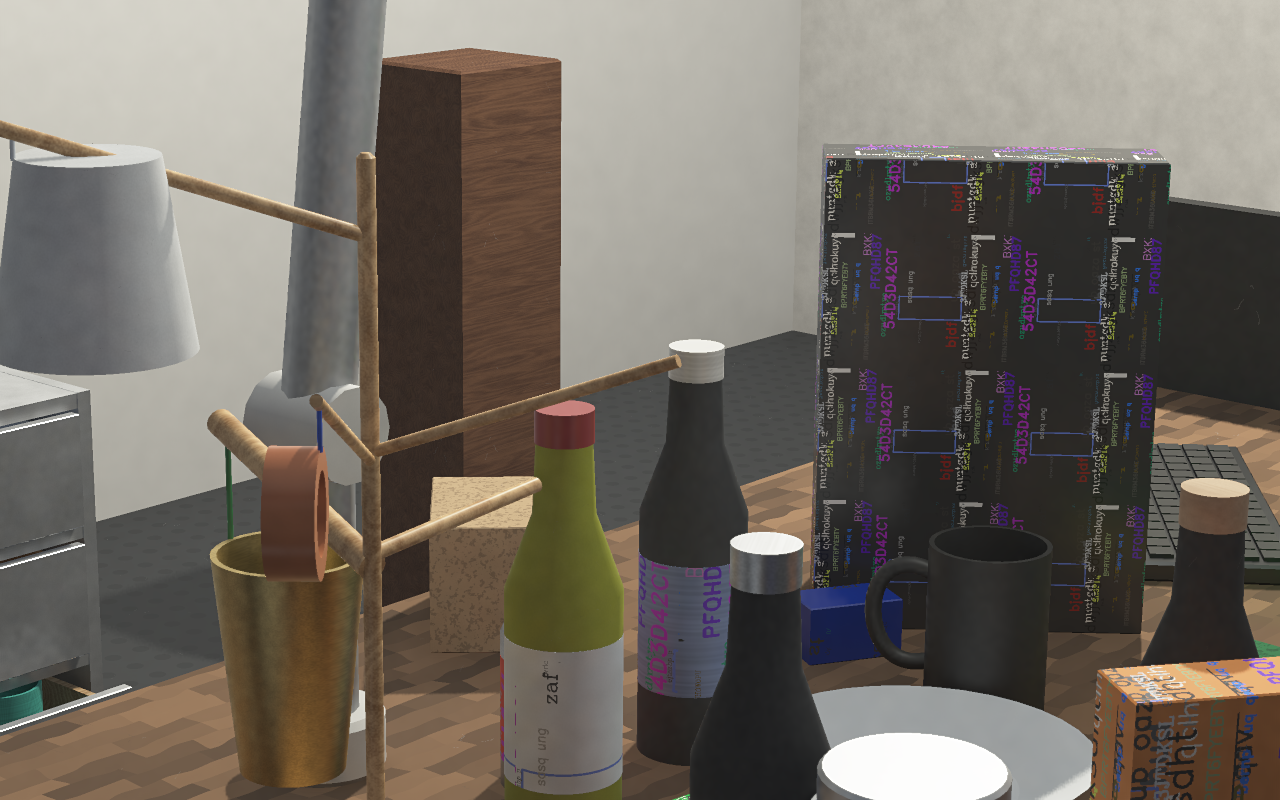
> How far does the cup located at 287,664 lie from the point of view of this shot?
A: 5.82 m
B: 2.02 m
C: 3.43 m
D: 1.19 m
D
> How far does the bottle located at 686,559 lie from the point of view of this shot?
A: 0.52 m
B: 0.85 m
C: 0.32 m
D: 1.39 m
D
> How far does the box located at 844,624 lie from the point of view of this shot?
A: 5.53 m
B: 1.57 m
C: 0.84 m
D: 2.95 m
B
> How far does the surface at 233,448 lie from the point of view of this shot?
A: 2.88 m
B: 1.20 m
C: 4.47 m
D: 1.86 m
B
> How far does the surface at 401,313 lie from the point of view of this shot?
A: 6.05 m
B: 3.41 m
C: 10.72 m
D: 1.92 m
B
> How far does the surface at 939,22 lie from the point of view of this shot?
A: 9.17 m
B: 5.26 m
B
